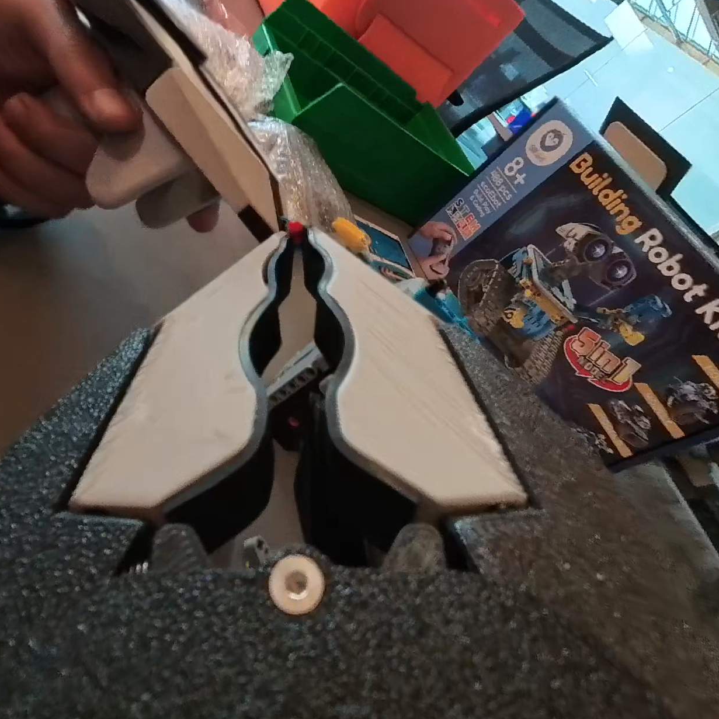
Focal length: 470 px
Which one is deeper in the image, point (584, 469) or point (701, 77)?
Point (701, 77).
Q: distance between point (701, 77) and point (444, 367), in centimetres?
501.3 centimetres.
I'd like to know which is nearer the camera: point (76, 143) or point (417, 147).
Point (76, 143).
From the viewpoint of this shot, is point (444, 367) under 4 centimetres away?
Nope.
Any idea how far point (584, 469) is from point (68, 273), in centimetres?
24.8 centimetres.
Give the 3D distance separating point (76, 143) and point (417, 147). Measure in centimetres.
41.0 centimetres.
depth from camera for point (478, 75)
Measure in centimetres.
117.0 centimetres.
